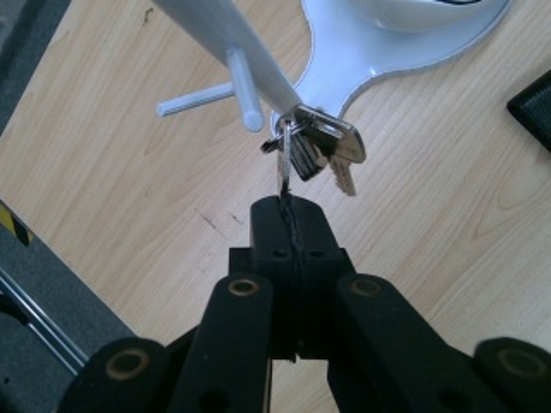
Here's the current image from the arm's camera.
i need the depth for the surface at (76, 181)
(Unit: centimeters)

Roughly 40.0 cm

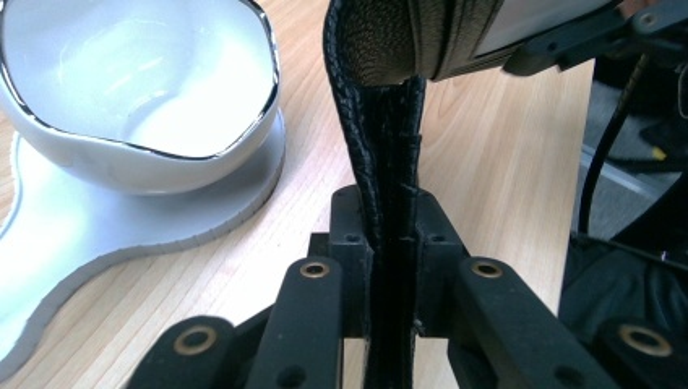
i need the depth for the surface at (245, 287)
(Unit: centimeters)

Roughly 21.4 cm

